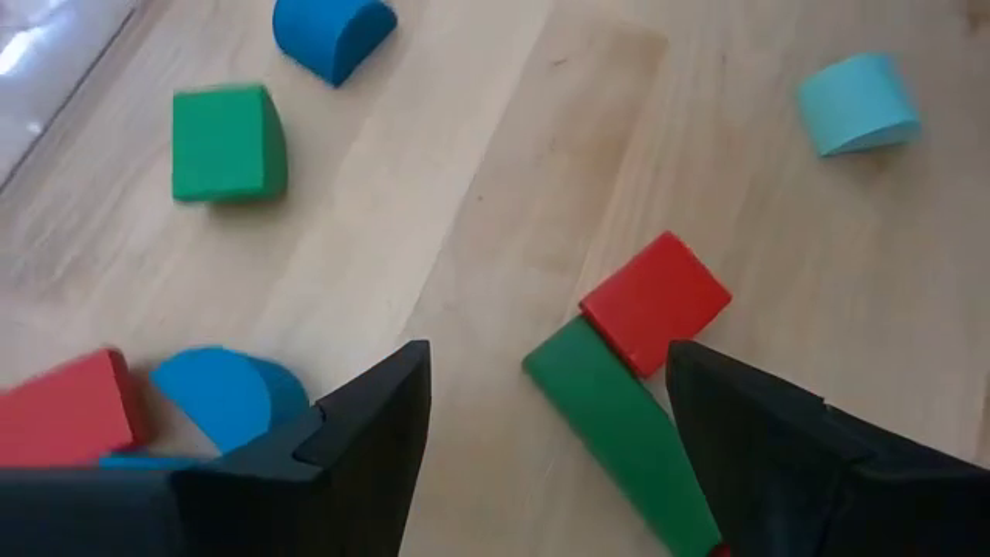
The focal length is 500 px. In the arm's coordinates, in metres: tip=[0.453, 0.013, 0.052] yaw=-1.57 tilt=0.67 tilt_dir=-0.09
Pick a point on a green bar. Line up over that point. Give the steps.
Green bar: at (613, 426)
Spot straight below the gripper: (519, 395)
Offset right in the image: about 0.026 m
Offset up in the image: about -0.010 m
Image right, in the arm's axes = (cos(yaw), sin(yaw)) = (cos(-1.57), sin(-1.57)) = (0.001, -1.000)
Image up, in the arm's axes = (-sin(yaw), cos(yaw)) = (1.000, 0.001)
Move = offset right * image right + offset up * image up = 0.026 * (0.001, -1.000) + (-0.010) * (1.000, 0.001) = (-0.010, -0.026) m
New position = tip + move = (0.453, 0.013) + (-0.010, -0.026) = (0.443, -0.013) m
Length of the move = sqrt((-0.010)^2 + (-0.026)^2) = 0.028 m
Lined up already (within 0.02 m)? 0.028 >= 0.02, so no
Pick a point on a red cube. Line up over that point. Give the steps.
Red cube: at (653, 302)
Spot straight below the gripper: (519, 395)
Offset right in the image: about 0.039 m
Offset up in the image: about 0.026 m
Image right, in the arm's axes = (cos(yaw), sin(yaw)) = (cos(-1.57), sin(-1.57)) = (0.001, -1.000)
Image up, in the arm's axes = (-sin(yaw), cos(yaw)) = (1.000, 0.001)
Move = offset right * image right + offset up * image up = 0.039 * (0.001, -1.000) + 0.026 * (1.000, 0.001) = (0.026, -0.039) m
New position = tip + move = (0.453, 0.013) + (0.026, -0.039) = (0.479, -0.026) m
Length of the move = sqrt(0.026^2 + (-0.039)^2) = 0.047 m
Lined up already (within 0.02 m)? 0.047 >= 0.02, so no
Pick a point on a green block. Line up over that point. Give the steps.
Green block: at (228, 143)
Spot straight below the gripper: (519, 395)
Offset right in the image: about -0.095 m
Offset up in the image: about 0.076 m
Image right, in the arm's axes = (cos(yaw), sin(yaw)) = (cos(-1.57), sin(-1.57)) = (0.001, -1.000)
Image up, in the arm's axes = (-sin(yaw), cos(yaw)) = (1.000, 0.001)
Move = offset right * image right + offset up * image up = -0.095 * (0.001, -1.000) + 0.076 * (1.000, 0.001) = (0.076, 0.095) m
New position = tip + move = (0.453, 0.013) + (0.076, 0.095) = (0.529, 0.108) m
Length of the move = sqrt(0.076^2 + 0.095^2) = 0.122 m
Lined up already (within 0.02 m)? 0.122 >= 0.02, so no
